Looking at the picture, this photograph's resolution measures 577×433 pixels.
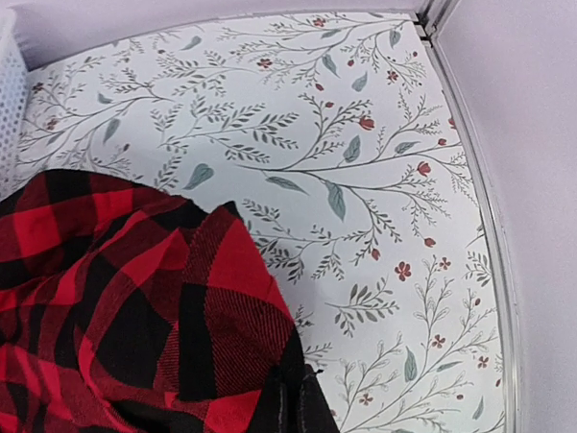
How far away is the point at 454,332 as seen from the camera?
277 mm

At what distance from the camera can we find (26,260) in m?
0.221

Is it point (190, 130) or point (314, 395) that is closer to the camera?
point (314, 395)

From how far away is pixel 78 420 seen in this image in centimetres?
18.9

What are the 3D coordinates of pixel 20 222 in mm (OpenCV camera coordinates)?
(-226, 6, 212)

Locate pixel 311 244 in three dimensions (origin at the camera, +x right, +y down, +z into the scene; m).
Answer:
(0.020, 0.025, 0.289)

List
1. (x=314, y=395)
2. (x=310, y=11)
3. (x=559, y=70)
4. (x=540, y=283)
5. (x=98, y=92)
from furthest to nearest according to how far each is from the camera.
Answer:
(x=310, y=11) → (x=98, y=92) → (x=540, y=283) → (x=559, y=70) → (x=314, y=395)

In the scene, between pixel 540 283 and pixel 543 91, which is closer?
pixel 543 91

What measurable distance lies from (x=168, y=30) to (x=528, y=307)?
0.523 metres

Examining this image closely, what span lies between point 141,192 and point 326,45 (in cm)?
25.4

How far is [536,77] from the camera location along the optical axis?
24.0 centimetres

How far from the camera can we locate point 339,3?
0.356m

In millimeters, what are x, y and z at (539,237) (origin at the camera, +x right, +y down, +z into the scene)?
(256, 23, 266)

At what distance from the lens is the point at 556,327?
23.7 centimetres

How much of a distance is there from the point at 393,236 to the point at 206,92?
0.235 metres

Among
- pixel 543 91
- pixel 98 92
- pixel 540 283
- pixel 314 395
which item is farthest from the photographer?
pixel 98 92

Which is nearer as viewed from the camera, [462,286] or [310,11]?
[462,286]

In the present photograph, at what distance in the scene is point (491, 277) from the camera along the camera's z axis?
11.38 inches

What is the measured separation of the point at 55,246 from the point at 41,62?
28.5 cm

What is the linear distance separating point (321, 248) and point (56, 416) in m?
0.287

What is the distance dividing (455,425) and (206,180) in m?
0.350

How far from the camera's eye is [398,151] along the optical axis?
1.023 feet

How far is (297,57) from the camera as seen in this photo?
33.0cm
